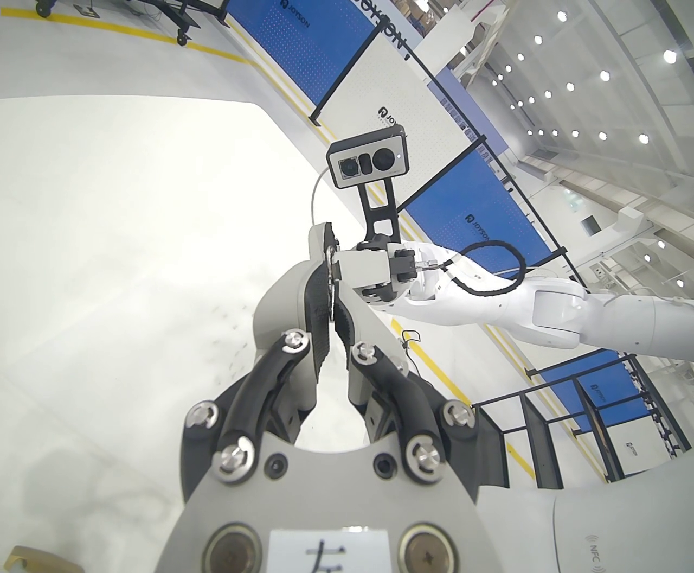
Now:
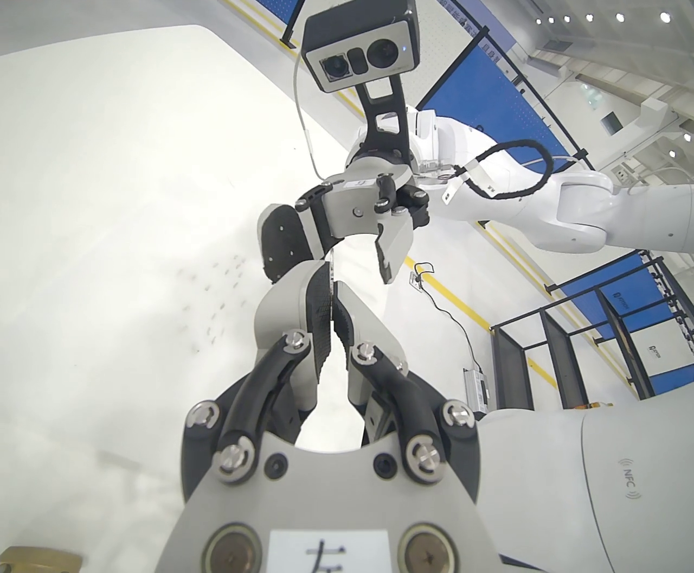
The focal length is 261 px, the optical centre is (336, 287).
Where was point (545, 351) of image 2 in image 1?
[524, 437]
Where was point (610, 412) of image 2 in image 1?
[580, 491]
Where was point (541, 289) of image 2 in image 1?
[521, 372]
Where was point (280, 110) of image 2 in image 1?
[309, 183]
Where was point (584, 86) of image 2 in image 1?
[566, 191]
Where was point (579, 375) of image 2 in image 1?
[556, 465]
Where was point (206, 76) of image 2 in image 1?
[256, 148]
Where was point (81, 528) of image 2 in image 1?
[84, 539]
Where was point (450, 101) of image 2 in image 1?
[448, 190]
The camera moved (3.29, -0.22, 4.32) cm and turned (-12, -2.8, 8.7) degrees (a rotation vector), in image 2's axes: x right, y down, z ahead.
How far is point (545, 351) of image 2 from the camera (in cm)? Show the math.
Same point in image 1: (524, 437)
Lens distortion: too large to triangulate
Depth ≈ 265.2 cm
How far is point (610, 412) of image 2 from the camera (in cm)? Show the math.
Same point in image 1: (580, 491)
Lens distortion: too large to triangulate
Depth ≈ 27.9 cm
